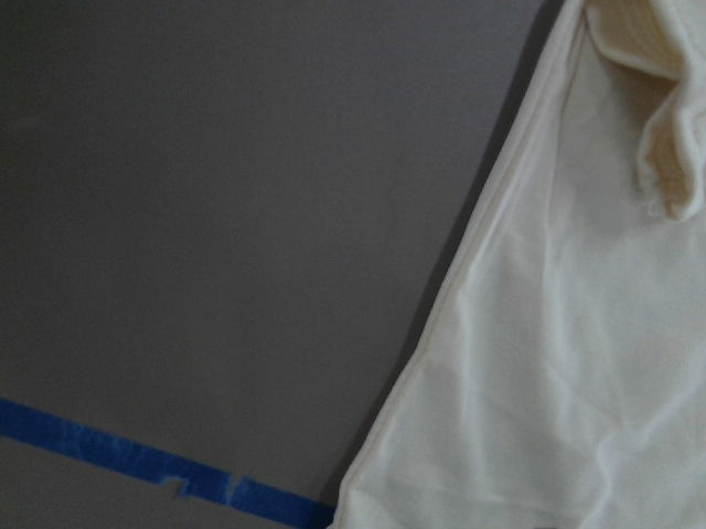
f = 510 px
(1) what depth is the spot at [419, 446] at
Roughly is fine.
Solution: About 17 centimeters
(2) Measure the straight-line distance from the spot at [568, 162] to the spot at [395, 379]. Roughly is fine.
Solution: About 9 centimeters
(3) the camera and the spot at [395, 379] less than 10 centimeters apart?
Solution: No
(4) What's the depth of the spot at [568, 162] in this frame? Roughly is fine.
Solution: About 17 centimeters
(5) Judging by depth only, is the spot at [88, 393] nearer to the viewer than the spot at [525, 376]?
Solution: Yes
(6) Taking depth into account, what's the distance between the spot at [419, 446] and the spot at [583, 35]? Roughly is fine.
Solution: About 14 centimeters
